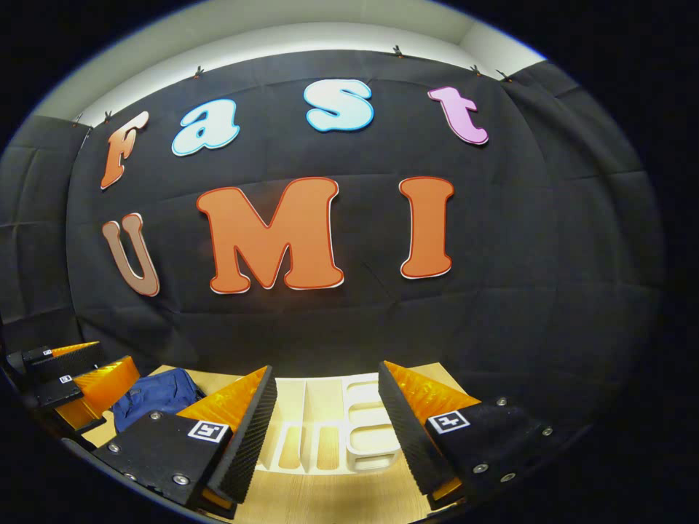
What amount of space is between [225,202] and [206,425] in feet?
1.813

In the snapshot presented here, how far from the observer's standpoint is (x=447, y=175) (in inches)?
23.10

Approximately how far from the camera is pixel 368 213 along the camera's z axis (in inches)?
22.14

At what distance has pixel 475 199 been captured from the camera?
61.3cm

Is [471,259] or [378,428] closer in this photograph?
[378,428]

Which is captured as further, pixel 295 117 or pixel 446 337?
pixel 446 337

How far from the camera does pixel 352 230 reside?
0.562 metres

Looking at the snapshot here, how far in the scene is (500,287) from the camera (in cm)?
66.1

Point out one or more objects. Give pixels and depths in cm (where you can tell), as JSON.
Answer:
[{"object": "table", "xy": [314, 502]}, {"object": "white bookshelf", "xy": [351, 429], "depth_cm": 30.6}]

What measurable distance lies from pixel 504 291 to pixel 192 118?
115.2cm

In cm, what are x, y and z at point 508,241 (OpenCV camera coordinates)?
(53.5, -7.7, 64.6)

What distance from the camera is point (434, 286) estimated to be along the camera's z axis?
634 millimetres

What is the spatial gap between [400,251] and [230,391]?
548 millimetres

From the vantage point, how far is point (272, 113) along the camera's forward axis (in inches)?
19.15

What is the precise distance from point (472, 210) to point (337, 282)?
465mm

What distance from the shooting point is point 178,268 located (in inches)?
19.79

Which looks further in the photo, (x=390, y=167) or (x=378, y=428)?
(x=390, y=167)

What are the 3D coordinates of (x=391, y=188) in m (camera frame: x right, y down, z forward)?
(0.111, -0.211, 0.562)
